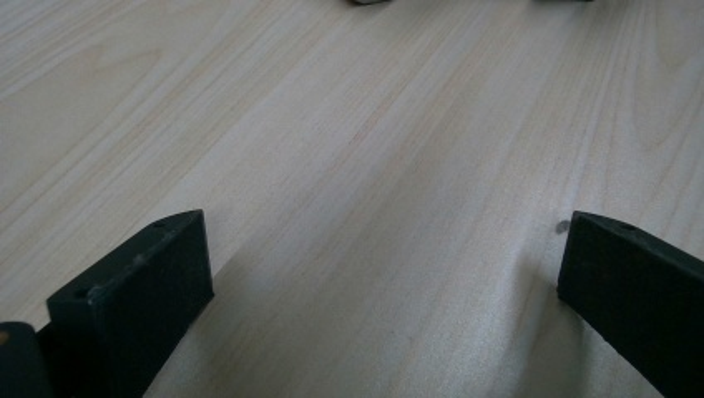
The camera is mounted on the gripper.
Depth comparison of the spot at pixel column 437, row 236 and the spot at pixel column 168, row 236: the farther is the spot at pixel column 437, row 236.
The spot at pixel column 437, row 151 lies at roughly 5 in from the camera.
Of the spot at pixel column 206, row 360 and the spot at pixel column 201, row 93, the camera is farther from the spot at pixel column 201, row 93.
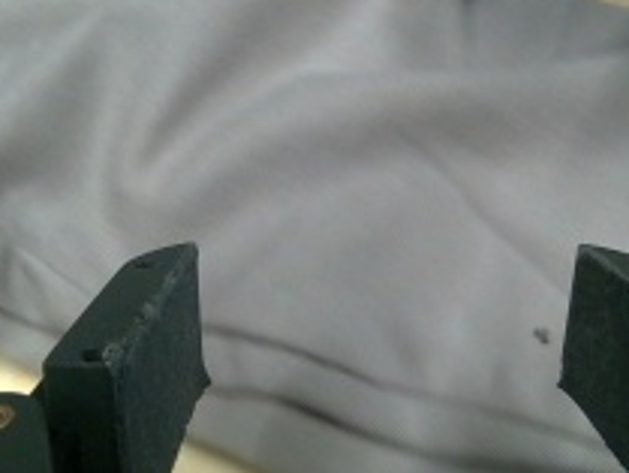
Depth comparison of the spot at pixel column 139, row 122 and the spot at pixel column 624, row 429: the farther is the spot at pixel column 139, row 122.
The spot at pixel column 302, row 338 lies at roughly 6 in from the camera.
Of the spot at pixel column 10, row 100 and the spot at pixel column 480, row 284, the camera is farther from the spot at pixel column 10, row 100.
